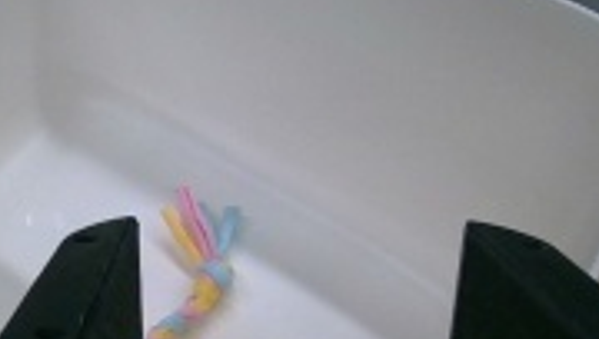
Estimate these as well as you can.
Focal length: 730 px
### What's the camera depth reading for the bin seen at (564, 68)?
The bin seen at (564, 68) sits about 23.2 centimetres away.

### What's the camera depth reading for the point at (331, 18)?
The point at (331, 18) sits about 27.6 centimetres away.

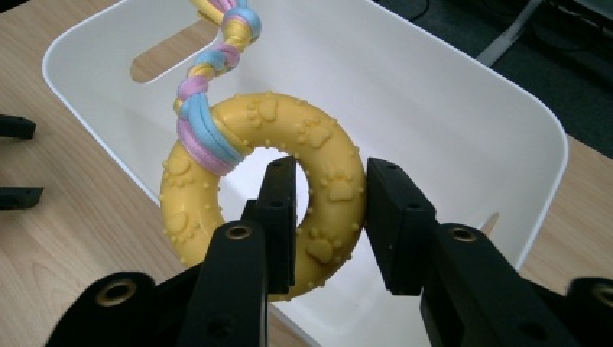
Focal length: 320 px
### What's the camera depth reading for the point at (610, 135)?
The point at (610, 135) sits about 117.3 centimetres away.

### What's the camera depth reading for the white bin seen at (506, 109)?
The white bin seen at (506, 109) sits about 19.0 centimetres away.

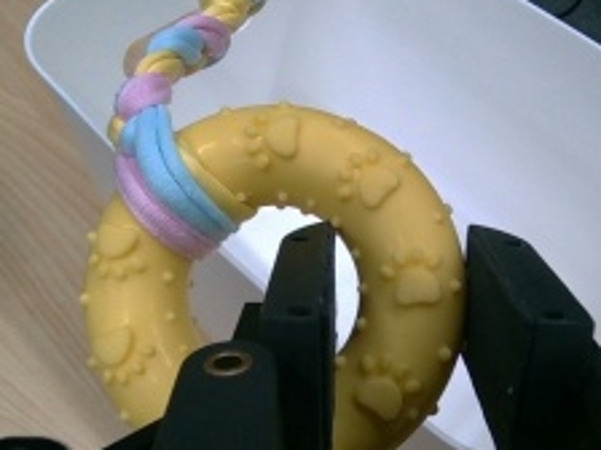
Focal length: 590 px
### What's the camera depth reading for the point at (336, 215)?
The point at (336, 215) sits about 9.8 centimetres away.

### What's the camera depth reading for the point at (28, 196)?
The point at (28, 196) sits about 37.6 centimetres away.

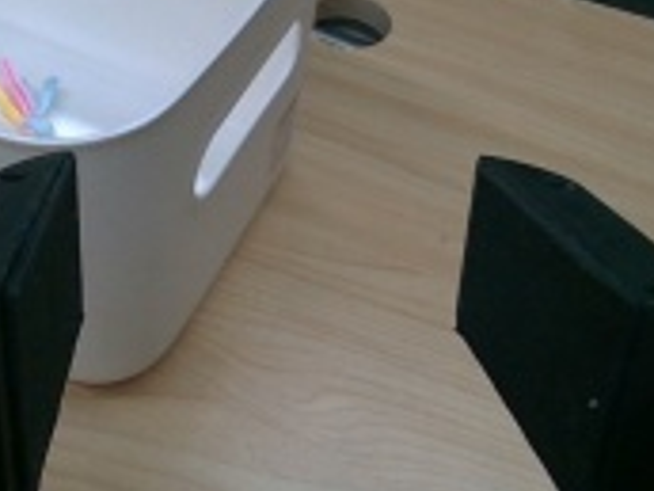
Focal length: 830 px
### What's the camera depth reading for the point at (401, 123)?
The point at (401, 123) sits about 42.4 centimetres away.

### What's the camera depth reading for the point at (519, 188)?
The point at (519, 188) sits about 9.6 centimetres away.

